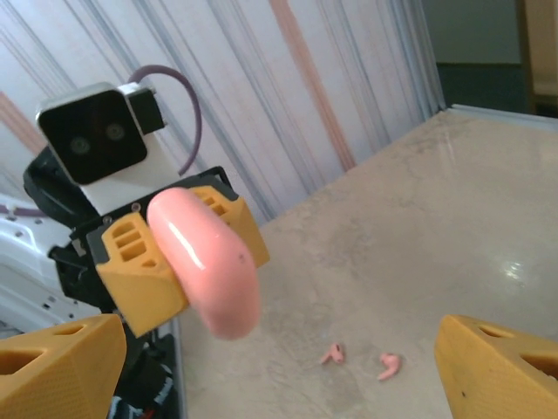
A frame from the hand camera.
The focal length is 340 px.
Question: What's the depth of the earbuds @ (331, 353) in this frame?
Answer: ~16.5 in

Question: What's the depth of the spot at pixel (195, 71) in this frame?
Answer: ~26.0 in

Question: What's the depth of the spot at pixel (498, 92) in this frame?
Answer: ~91.8 in

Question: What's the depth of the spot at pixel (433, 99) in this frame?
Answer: ~31.8 in

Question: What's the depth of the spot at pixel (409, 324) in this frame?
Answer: ~16.2 in

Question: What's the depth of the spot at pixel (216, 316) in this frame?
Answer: ~4.3 in

